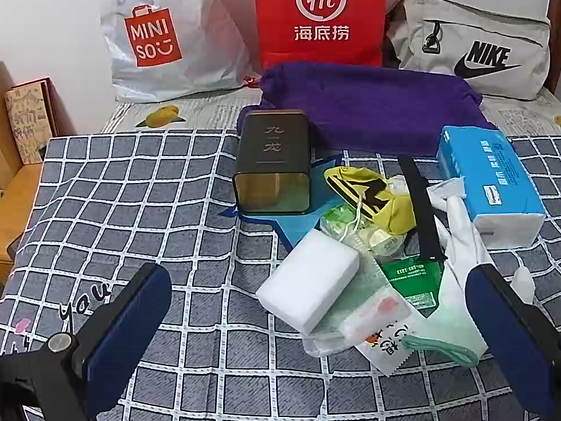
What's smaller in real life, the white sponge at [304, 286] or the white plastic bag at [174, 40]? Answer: The white sponge
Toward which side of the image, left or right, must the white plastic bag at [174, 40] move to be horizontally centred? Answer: Right
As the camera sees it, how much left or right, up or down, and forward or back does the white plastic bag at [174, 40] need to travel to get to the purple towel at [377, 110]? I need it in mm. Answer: Right by 319 mm, then down by 107 mm, then forward by 60 mm
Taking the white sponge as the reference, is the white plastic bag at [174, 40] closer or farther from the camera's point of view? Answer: Farther
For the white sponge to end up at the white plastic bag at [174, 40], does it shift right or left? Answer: Left
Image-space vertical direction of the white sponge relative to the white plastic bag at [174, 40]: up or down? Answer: Down
